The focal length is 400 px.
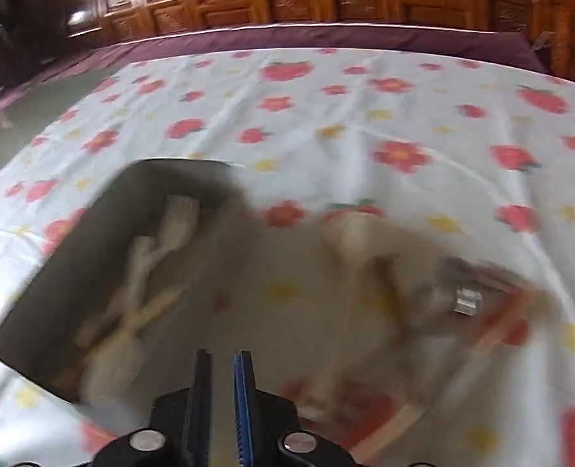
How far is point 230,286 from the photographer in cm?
28.3

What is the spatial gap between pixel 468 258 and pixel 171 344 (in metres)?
0.217

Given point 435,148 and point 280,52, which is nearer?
point 435,148

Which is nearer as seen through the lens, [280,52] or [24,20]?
[280,52]

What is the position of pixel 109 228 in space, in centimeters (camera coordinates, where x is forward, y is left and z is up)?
(31.2, 14.9, 0.6)

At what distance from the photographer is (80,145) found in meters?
0.499

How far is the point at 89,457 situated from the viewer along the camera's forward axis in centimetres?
19.4

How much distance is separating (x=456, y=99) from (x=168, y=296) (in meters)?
0.415

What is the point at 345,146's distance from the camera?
39.7cm

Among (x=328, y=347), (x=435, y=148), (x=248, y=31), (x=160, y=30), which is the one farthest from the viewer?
(x=160, y=30)

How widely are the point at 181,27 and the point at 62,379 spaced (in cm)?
141.7

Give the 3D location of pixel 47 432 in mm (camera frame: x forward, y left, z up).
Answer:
(206, 157, -133)

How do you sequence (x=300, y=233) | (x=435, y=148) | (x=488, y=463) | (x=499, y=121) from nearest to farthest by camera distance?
(x=488, y=463) → (x=300, y=233) → (x=435, y=148) → (x=499, y=121)

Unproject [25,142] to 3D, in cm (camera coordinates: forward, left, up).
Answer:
(56.1, 43.9, 16.7)

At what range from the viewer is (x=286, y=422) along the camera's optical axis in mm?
88

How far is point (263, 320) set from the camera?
0.260 m

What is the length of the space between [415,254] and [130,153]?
13.66 inches

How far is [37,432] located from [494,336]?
31.4cm

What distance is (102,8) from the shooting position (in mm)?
1363

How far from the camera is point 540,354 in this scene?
0.214 m

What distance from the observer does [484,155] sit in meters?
0.366

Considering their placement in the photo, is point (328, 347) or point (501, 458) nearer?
point (501, 458)

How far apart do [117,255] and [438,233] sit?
267 mm
